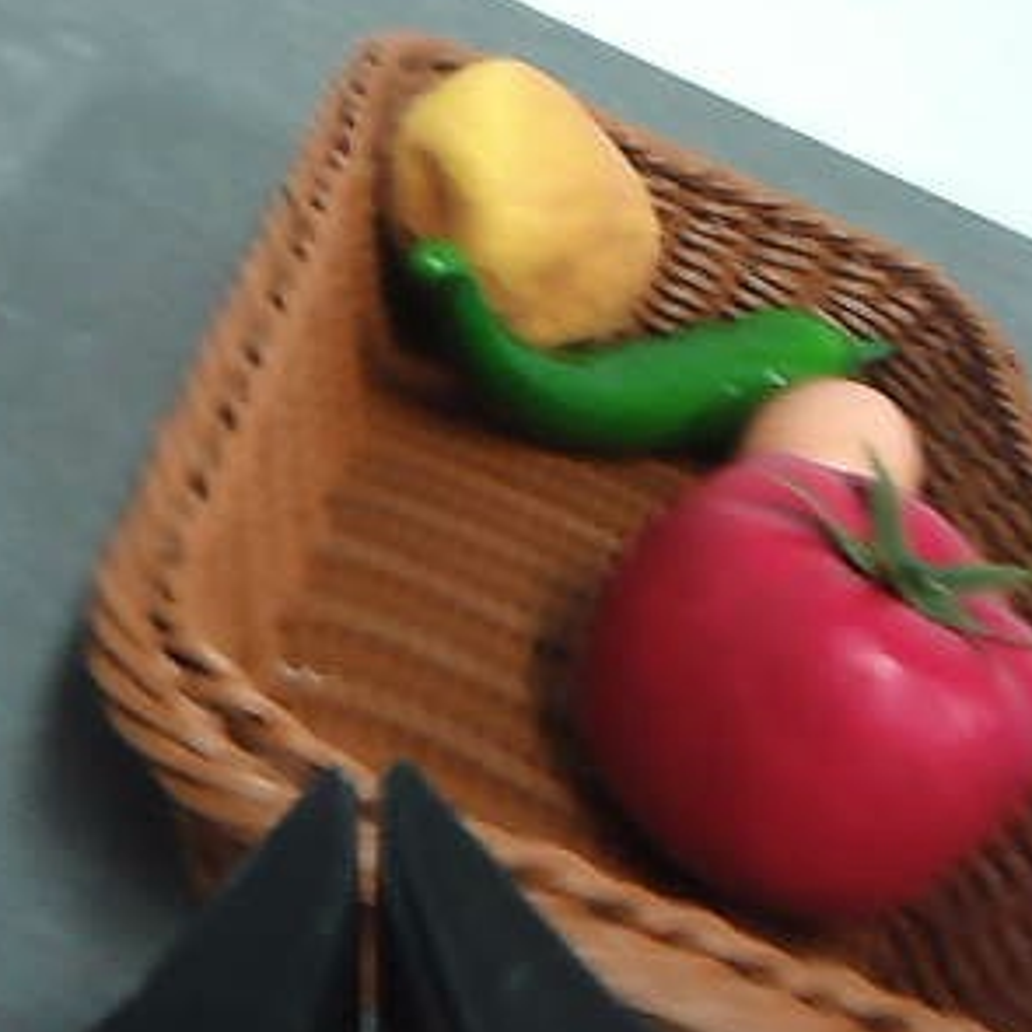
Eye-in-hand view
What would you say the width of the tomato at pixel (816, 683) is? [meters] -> 0.074 meters.
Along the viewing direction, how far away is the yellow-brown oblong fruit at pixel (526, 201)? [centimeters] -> 35.7 centimeters.
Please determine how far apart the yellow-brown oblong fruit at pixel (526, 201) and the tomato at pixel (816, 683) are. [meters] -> 0.144 meters.
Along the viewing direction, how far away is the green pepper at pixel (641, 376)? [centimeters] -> 39.3 centimeters.
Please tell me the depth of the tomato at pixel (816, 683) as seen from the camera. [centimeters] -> 25.2 centimeters.
